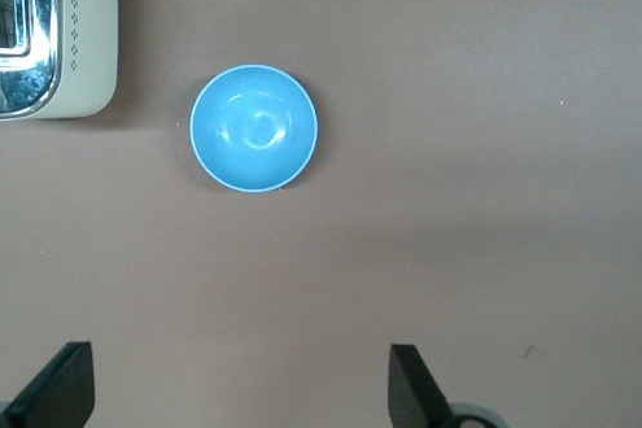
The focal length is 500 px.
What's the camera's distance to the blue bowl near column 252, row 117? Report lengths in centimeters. about 56.7 centimeters
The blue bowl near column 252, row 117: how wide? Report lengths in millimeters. about 136 millimeters
